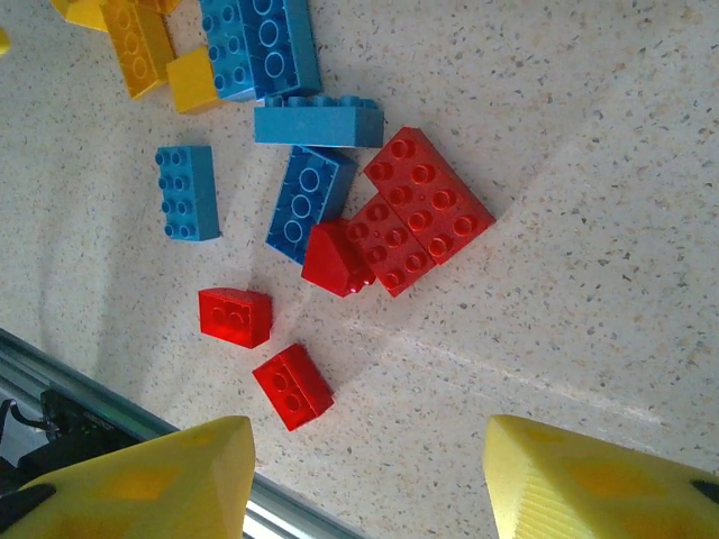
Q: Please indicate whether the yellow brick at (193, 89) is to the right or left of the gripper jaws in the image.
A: left
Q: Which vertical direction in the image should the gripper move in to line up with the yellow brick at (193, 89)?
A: up
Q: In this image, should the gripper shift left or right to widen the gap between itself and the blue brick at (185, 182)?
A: right
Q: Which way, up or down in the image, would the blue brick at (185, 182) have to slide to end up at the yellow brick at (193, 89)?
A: up
